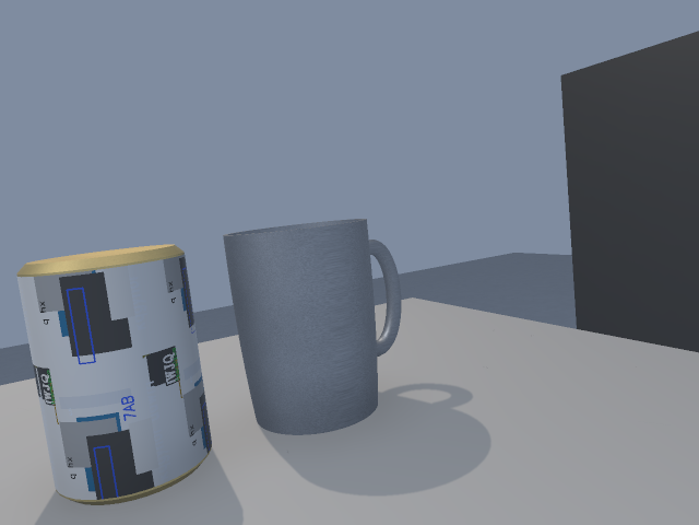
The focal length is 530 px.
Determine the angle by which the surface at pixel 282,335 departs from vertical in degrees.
2

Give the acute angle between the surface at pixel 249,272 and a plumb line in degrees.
1

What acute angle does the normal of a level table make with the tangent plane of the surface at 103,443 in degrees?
0

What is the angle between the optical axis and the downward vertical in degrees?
84

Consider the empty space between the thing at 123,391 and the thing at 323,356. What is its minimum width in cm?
2.5

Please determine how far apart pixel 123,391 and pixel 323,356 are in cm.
9.8

